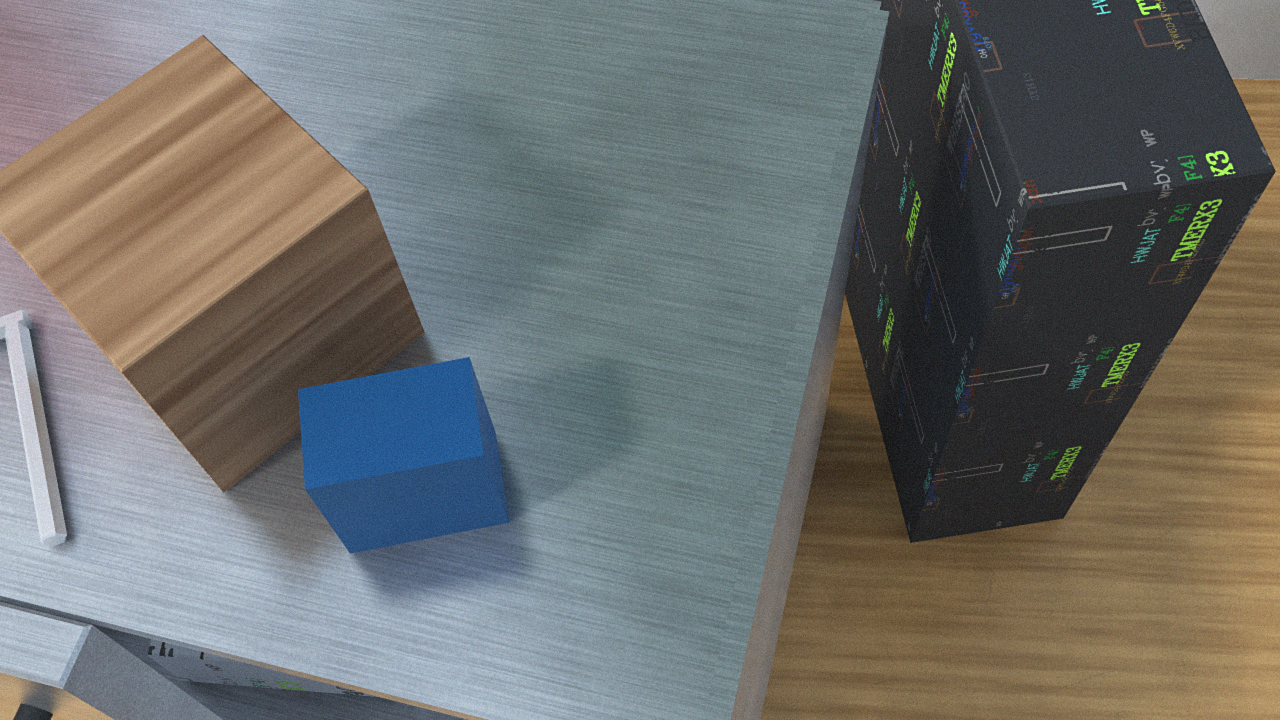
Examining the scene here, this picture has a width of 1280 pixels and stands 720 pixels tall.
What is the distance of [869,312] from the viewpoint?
21.16 inches

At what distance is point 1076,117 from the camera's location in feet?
1.106

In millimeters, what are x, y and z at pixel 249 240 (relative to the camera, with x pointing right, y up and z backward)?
(-75, 23, -254)

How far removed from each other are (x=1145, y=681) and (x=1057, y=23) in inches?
10.54

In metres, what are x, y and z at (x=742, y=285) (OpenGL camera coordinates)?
(0.024, 0.017, -0.310)

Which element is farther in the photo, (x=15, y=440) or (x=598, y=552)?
(x=15, y=440)

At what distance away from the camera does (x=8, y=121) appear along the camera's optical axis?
34.6 cm

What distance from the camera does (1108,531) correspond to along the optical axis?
20.73 inches

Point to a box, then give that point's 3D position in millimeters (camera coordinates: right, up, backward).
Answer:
(1035,238), at (101, 31, -338)

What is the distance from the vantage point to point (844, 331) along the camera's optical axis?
57.6cm

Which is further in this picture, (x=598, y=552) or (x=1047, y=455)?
(x=1047, y=455)

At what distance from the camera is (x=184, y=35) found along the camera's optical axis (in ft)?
1.173

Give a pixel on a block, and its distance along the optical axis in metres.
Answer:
(402, 455), 0.255 metres

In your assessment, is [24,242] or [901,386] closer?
[24,242]

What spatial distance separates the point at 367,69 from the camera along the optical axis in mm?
348

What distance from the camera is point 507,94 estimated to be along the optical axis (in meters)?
0.342

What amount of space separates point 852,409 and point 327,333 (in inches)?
12.58

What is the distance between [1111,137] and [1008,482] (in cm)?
18.3

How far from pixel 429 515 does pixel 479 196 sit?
0.090 metres
